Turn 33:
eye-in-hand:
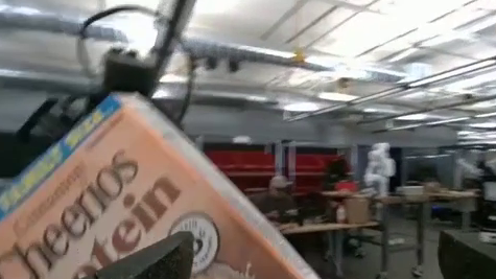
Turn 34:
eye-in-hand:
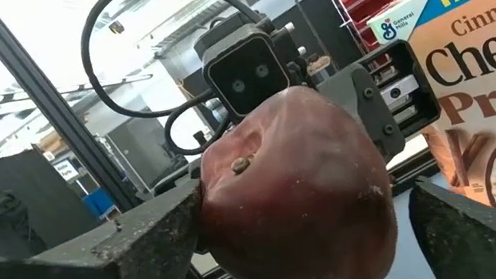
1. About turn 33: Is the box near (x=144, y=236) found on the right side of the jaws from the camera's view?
Nope
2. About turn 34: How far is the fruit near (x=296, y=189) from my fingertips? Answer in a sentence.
Distance from the claw tips to the fruit near (x=296, y=189) is estimated at 2.6 cm.
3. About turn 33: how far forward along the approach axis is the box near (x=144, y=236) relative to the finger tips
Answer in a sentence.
Looking down the gripper's axis, the fingertips are behind the box near (x=144, y=236) by 12.9 cm.
